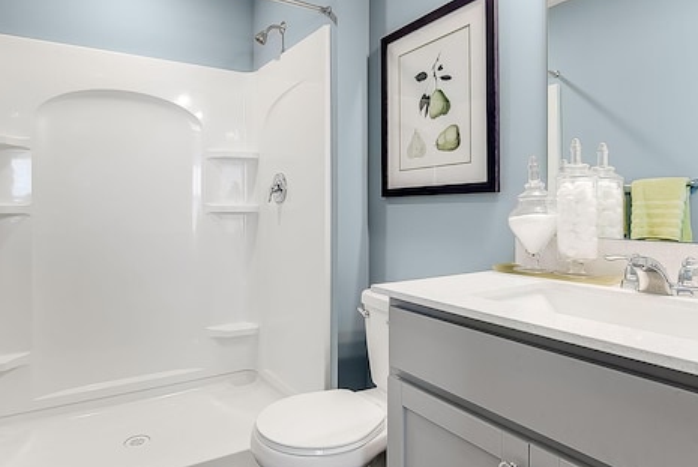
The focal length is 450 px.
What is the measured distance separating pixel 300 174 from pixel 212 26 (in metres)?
1.21

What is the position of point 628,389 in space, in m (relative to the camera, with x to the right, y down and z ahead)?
(0.42, 0.23, 0.74)

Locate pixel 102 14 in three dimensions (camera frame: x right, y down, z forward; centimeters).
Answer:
(-137, -122, 233)

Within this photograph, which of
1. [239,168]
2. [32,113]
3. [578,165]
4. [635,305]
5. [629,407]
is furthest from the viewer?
[239,168]

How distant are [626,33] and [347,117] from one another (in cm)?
112

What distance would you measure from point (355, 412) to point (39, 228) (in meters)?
1.85

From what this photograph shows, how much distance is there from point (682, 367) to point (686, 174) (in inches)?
27.3

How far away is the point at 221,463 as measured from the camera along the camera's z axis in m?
1.92

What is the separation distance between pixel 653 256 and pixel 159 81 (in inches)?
95.5

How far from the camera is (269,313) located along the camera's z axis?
2.70 m

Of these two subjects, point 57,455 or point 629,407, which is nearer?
point 629,407

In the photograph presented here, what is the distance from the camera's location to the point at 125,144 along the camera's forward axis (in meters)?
2.45

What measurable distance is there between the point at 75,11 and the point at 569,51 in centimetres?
239

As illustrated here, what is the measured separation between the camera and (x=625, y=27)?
127cm

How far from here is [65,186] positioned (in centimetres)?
228

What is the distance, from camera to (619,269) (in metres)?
1.34

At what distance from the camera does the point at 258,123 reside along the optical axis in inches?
108

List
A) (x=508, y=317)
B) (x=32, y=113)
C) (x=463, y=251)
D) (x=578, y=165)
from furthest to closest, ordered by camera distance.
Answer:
1. (x=32, y=113)
2. (x=463, y=251)
3. (x=578, y=165)
4. (x=508, y=317)

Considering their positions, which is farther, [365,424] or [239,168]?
[239,168]

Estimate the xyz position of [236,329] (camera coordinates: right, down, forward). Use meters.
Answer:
(-0.71, 0.59, 2.78)

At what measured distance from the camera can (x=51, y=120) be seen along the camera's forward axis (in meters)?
2.22

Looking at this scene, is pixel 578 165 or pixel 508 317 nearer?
pixel 508 317

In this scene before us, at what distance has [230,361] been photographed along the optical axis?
281cm
